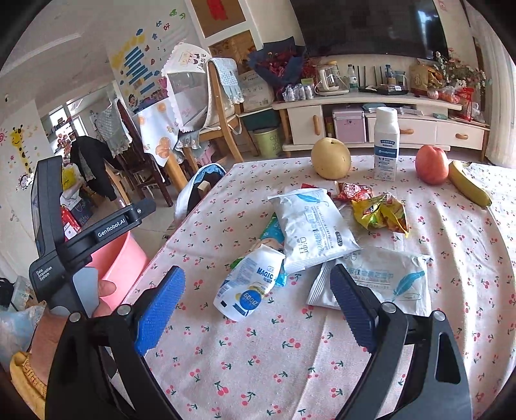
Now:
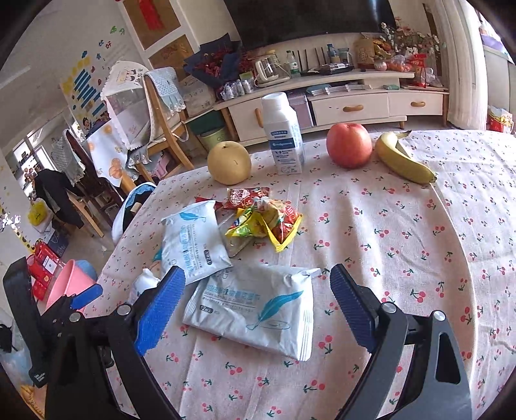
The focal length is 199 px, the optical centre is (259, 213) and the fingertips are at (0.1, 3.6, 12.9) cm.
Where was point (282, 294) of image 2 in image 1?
[413, 272]
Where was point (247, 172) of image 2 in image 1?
[347, 171]
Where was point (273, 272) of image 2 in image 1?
[402, 255]
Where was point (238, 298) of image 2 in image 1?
[371, 277]
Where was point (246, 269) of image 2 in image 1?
[375, 252]
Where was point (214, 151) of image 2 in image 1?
[323, 144]
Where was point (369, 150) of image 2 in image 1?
[447, 172]
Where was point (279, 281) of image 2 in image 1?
[409, 262]
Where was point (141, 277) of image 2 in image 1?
[259, 252]
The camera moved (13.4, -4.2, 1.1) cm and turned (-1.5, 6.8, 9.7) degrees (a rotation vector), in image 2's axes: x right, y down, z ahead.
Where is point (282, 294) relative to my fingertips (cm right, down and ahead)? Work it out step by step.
Same point in image 1: (413, 272)
Lens distortion: too large to triangulate
Estimated depth: about 17.1 cm
Right of the camera: about 2.1 cm
Down from the camera: about 7.3 cm
From the fingertips = (right, down, depth) - fingertips = (2.1, 7.3, 17.1) - (0.1, 3.6, 12.9) = (2.0, 3.7, 4.2) cm
If I closed now, would that point be between the fingertips? no
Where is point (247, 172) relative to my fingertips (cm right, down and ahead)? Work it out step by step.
Same point in image 1: (347, 171)
Lens distortion: too large to triangulate
Estimated depth: about 35.4 cm
Right of the camera = (x - centre x) * depth / focal length = (247 - 259) * 35.4 / 199 = -2.1 cm
Down from the camera = (y - centre y) * depth / focal length = (172 - 213) * 35.4 / 199 = -7.3 cm
From the fingertips = (right, down, depth) - fingertips = (-2.1, -7.3, 35.4) - (0.1, 3.6, 12.9) = (-2.2, -10.9, 22.5) cm
If I closed now, would that point be between the fingertips? no
